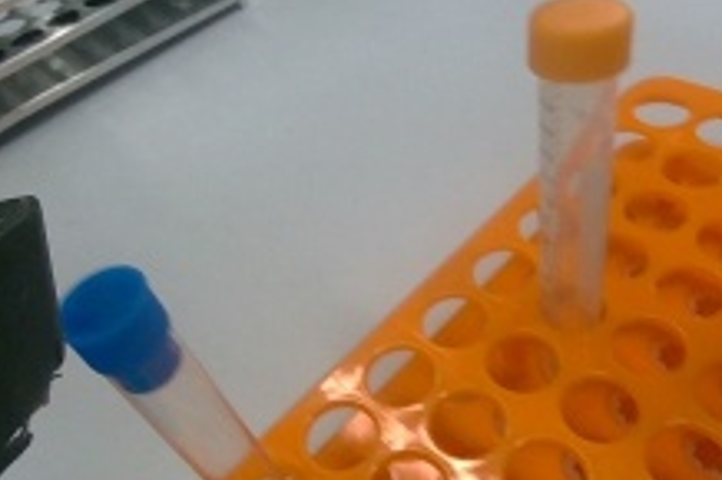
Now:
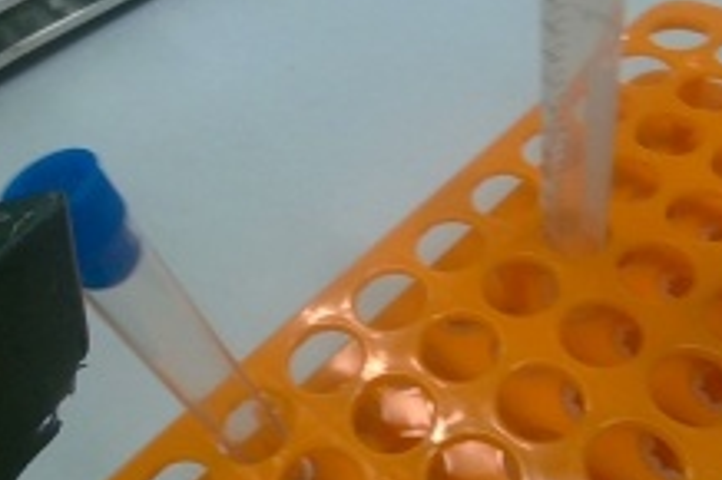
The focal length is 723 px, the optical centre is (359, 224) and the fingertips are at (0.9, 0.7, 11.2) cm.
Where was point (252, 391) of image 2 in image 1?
[271, 468]
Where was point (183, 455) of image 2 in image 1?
out of view
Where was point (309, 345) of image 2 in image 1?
[324, 421]
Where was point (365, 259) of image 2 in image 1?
[374, 335]
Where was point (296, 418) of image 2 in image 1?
out of view
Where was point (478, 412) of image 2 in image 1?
out of view
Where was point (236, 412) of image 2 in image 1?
out of view
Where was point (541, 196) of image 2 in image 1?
[538, 275]
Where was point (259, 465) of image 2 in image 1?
out of view
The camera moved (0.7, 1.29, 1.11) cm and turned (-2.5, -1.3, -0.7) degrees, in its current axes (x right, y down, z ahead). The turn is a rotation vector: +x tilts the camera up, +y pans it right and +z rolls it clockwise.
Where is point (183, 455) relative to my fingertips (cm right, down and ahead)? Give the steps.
In image 1: out of view, so can't triangulate
Estimated depth ≈ 15.9 cm
Right of the camera = (x - centre x) · depth / focal length = (183 - 359) · 15.9 / 723 = -3.9 cm
Down from the camera = (y - centre y) · depth / focal length = (455 - 224) · 15.9 / 723 = 5.1 cm
From the fingertips = (right, down, depth) - fingertips = (-3.9, 5.1, 15.9) - (0.9, 0.7, 11.2) = (-4.8, 4.4, 4.7) cm
Would closing now pinch that exact spot? no
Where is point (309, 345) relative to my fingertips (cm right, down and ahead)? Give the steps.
In image 1: (324, 421)
Lens distortion: small
Without the rotation = (324, 421) rotated by (2.5, 1.3, 0.7) degrees = (339, 387)
Disparity in y = 387 - 345 = 42 px
Pixels from centre = 387 - 224 = 163 px
Depth = (focal length · move down - pixels from centre · move ahead) / disparity = (723 · 1.29 - 163 · 1.11) / 42 = (932.67 - 180.93) / 42 = 751.74 / 42 = 17.9 cm
Right of the camera = (x - centre x) · depth / focal length = (309 - 359) · 17.9 / 723 = -1.2 cm
Down from the camera = (y - centre y) · depth / focal length = (345 - 224) · 17.9 / 723 = 3.0 cm
From the fingertips = (right, down, depth) - fingertips = (-1.2, 3.0, 17.9) - (0.9, 0.7, 11.2) = (-2.1, 2.3, 6.7) cm
Would closing now pinch that exact spot? no
